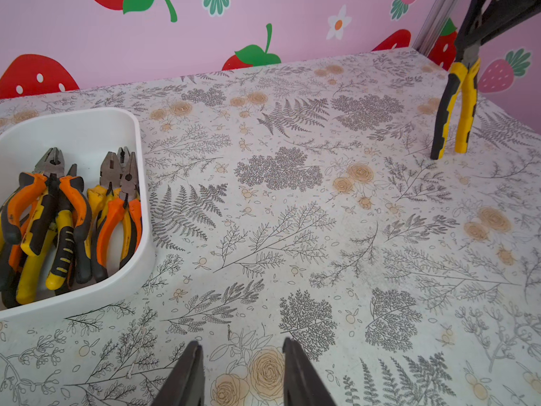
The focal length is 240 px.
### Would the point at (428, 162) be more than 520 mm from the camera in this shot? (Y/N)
N

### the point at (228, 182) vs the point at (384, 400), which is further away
I'd go with the point at (228, 182).

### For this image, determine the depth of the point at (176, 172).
Estimated at 339 mm.

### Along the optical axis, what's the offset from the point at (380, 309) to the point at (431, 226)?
70 mm farther.

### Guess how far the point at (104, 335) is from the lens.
It's roughly 213 mm from the lens.

